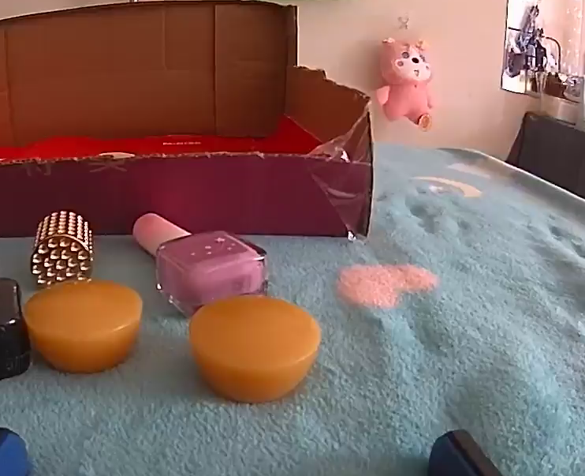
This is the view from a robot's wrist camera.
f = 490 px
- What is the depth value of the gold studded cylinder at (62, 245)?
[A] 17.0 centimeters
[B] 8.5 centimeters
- [A]
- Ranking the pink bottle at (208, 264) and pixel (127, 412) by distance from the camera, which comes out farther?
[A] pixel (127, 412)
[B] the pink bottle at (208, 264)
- [B]
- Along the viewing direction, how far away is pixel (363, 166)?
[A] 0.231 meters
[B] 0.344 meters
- [A]
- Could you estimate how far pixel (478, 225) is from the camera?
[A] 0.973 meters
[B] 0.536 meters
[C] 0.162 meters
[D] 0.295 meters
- [D]
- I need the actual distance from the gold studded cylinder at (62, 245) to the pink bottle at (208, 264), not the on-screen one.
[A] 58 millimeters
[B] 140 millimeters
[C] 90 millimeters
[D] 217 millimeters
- [A]
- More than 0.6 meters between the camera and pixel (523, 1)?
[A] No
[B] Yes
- [B]
